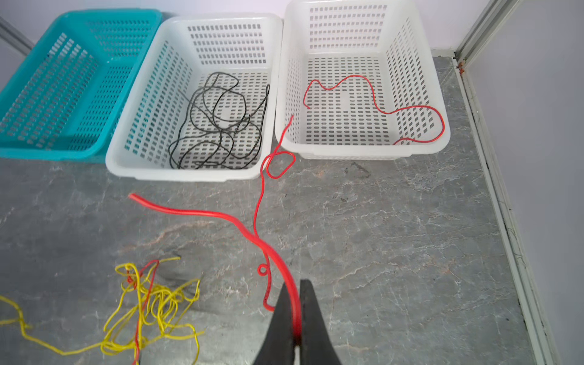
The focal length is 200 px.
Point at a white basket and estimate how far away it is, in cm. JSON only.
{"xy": [232, 43], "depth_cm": 46.7}
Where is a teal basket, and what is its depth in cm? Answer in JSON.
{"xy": [64, 96], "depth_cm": 47.2}
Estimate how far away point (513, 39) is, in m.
0.399
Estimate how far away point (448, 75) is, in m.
0.468
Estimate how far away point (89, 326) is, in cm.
33.6
